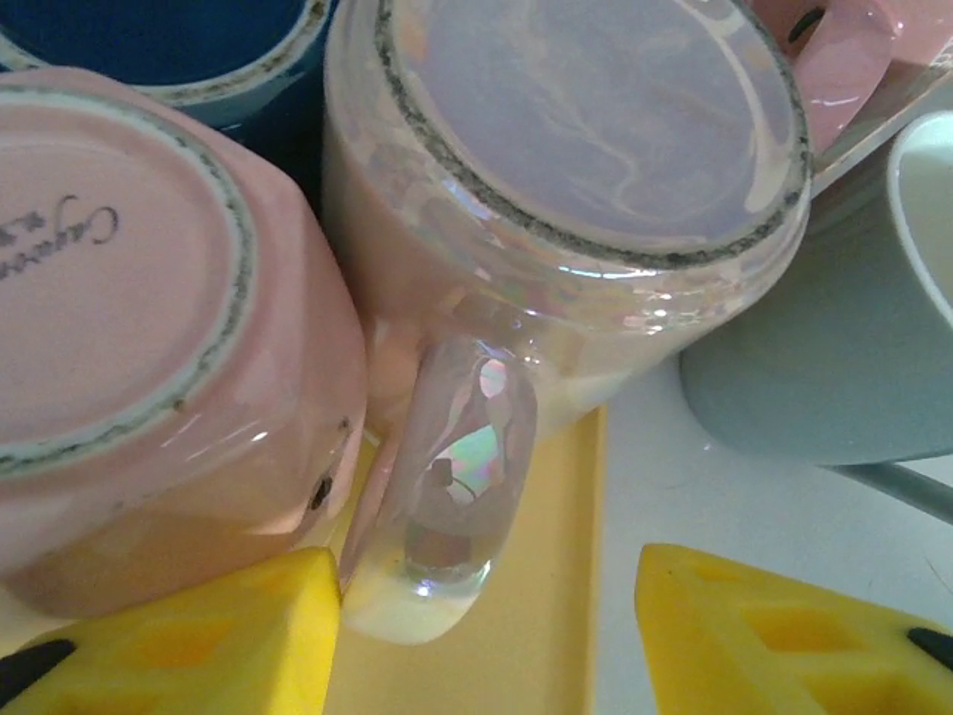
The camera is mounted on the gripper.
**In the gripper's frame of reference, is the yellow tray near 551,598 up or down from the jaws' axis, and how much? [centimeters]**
down: 6.7

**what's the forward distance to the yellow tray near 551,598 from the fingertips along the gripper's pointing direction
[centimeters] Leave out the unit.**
5.5

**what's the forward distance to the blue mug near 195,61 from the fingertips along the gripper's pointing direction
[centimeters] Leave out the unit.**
5.0

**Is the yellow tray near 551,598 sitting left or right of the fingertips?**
right

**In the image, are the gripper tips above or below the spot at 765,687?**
Above.

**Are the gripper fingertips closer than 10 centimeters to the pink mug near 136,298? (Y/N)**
Y.

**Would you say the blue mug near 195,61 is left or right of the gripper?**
left

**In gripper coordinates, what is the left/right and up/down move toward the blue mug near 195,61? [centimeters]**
left: 5.4 and up: 7.5

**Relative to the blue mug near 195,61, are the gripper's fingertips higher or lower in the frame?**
Lower.

